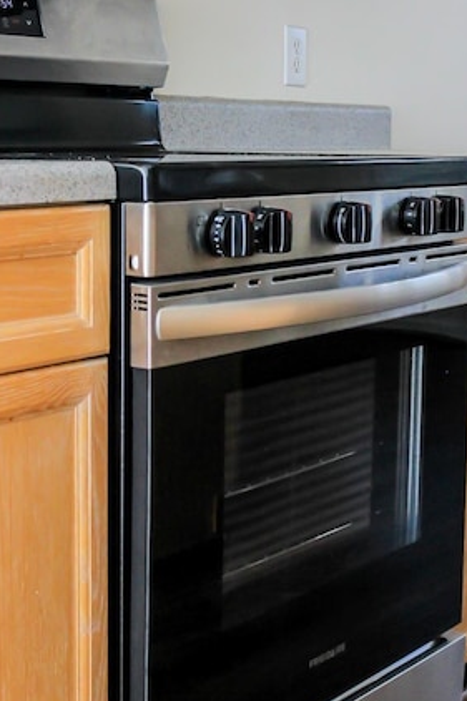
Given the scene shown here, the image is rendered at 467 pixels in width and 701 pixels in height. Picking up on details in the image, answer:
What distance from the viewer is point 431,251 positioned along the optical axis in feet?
6.31

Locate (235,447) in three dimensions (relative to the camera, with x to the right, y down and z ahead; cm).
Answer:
(0, 12, 158)

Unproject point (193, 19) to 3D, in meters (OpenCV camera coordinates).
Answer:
(-0.07, -0.63, 2.35)

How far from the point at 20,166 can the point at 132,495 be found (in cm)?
41

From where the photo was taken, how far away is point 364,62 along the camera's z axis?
2861 millimetres

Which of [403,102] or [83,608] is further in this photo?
[403,102]

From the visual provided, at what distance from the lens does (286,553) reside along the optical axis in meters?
1.70

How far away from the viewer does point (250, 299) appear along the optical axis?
1548 millimetres

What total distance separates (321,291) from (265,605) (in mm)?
407

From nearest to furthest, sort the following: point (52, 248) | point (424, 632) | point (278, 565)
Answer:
point (52, 248), point (278, 565), point (424, 632)

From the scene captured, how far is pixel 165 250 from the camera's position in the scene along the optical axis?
1.44 m

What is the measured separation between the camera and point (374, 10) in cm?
288

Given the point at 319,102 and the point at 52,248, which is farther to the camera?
the point at 319,102

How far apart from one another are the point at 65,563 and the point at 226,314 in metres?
0.34

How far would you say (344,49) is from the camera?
110 inches

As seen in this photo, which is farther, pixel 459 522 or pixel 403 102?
pixel 403 102

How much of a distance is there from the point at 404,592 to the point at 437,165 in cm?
64

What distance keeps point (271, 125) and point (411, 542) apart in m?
0.91

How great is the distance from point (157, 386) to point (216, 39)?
1.15 m

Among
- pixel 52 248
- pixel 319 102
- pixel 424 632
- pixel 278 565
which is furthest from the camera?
pixel 319 102

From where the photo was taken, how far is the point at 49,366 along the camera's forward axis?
138 centimetres

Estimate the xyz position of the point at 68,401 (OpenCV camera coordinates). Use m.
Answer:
(-0.18, 0.06, 1.41)

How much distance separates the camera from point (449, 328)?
2.00 meters
